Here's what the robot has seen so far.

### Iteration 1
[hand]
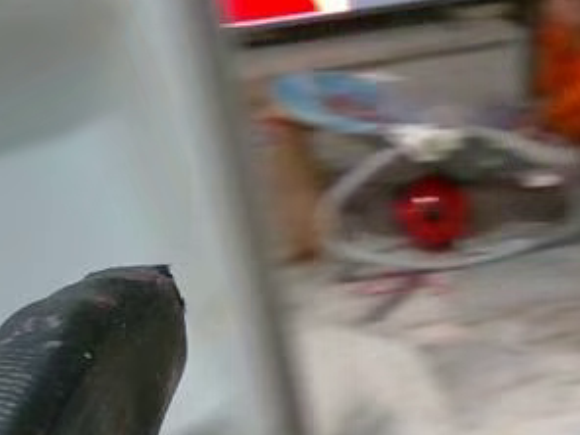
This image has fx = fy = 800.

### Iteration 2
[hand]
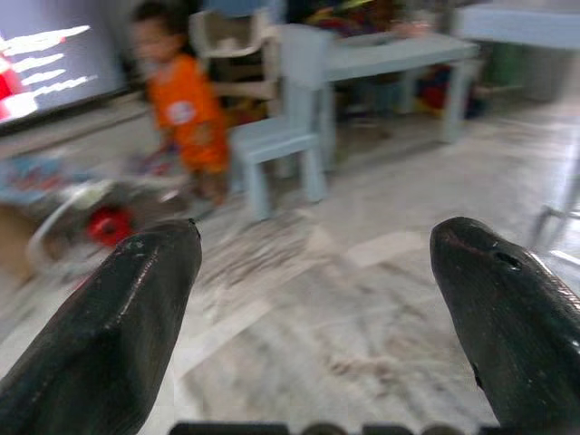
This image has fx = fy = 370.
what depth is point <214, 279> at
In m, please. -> roughly 1.170 m
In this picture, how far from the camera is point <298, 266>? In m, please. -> roughly 1.184 m
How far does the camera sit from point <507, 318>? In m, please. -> roughly 0.069 m
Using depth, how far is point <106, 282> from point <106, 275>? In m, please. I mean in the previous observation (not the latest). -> roughly 0.004 m
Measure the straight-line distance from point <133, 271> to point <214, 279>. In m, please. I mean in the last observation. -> roughly 1.140 m
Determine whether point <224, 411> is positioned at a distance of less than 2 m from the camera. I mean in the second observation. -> yep
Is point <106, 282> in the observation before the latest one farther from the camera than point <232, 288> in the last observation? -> nope
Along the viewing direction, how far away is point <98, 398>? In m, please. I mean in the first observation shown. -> roughly 0.074 m
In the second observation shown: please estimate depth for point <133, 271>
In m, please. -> roughly 0.068 m
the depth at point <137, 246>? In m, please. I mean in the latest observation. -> roughly 0.076 m
